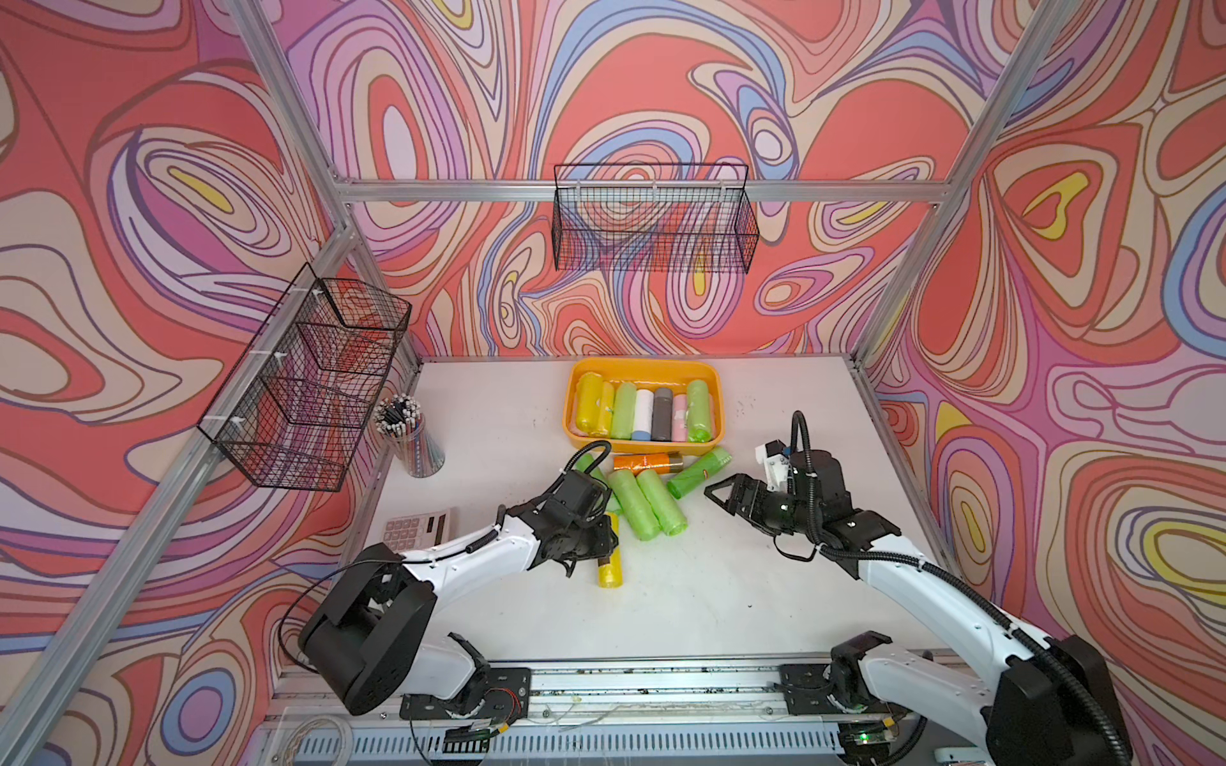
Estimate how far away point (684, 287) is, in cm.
111.3
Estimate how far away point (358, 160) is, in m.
0.874
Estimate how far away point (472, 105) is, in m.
0.820
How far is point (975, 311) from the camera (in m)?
0.865
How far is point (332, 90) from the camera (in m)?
0.786
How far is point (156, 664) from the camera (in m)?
0.564
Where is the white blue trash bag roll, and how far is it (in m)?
(643, 428), 1.029 m
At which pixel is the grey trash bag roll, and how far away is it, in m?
(663, 400), 1.089 m
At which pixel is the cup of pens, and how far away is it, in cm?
(401, 423), 87.1 cm
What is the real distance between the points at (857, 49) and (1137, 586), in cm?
87.5
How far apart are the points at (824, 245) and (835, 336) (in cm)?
28.3
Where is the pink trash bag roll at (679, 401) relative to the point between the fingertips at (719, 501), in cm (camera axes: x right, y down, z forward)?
-3.9, -17.7, 24.4
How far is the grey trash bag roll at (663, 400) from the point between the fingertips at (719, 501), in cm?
32.6
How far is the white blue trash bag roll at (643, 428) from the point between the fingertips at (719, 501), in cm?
26.4
